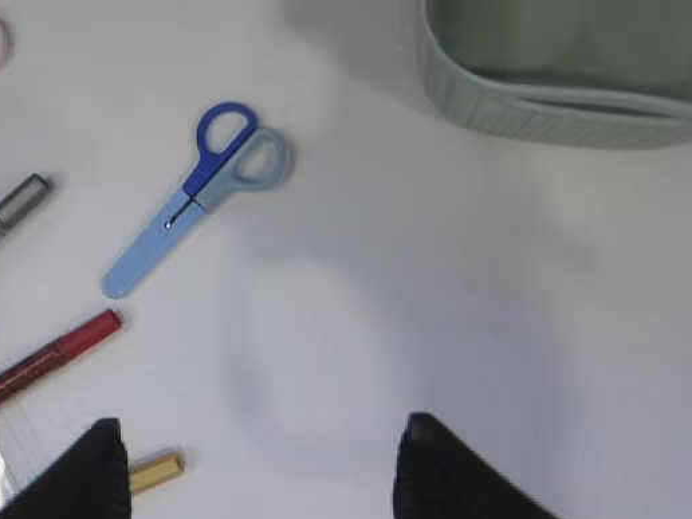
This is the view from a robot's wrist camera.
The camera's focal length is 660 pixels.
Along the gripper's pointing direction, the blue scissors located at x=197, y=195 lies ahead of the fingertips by 24 cm.
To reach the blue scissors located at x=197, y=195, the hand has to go left.
